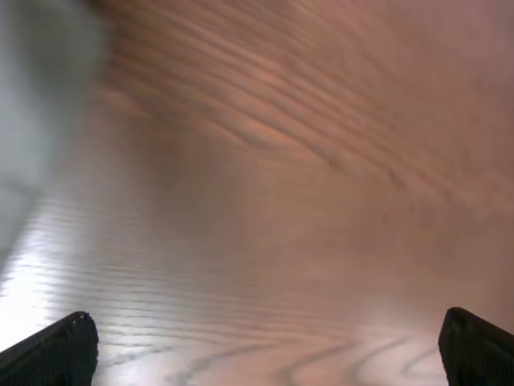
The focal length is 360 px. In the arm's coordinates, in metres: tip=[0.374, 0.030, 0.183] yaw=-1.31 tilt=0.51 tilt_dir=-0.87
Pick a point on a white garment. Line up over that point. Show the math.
White garment: pixel (2, 56)
Spot straight below the gripper: (138, 186)
Offset right in the image ~ -0.072 m
Offset up in the image ~ 0.086 m
Image right, in the arm's axes = (cos(yaw), sin(yaw)) = (cos(-1.31), sin(-1.31)) = (0.258, -0.966)
Image up, in the arm's axes = (-sin(yaw), cos(yaw)) = (0.966, 0.258)
Move = offset right * image right + offset up * image up = -0.072 * (0.258, -0.966) + 0.086 * (0.966, 0.258) = (0.065, 0.092) m
Goal = tip + move = (0.374, 0.030) + (0.065, 0.092) = (0.439, 0.122) m
Length of the move = sqrt(0.065**2 + 0.092**2) = 0.113 m
Lined up before moving (within 0.02 m)? 0.113 >= 0.02, so no
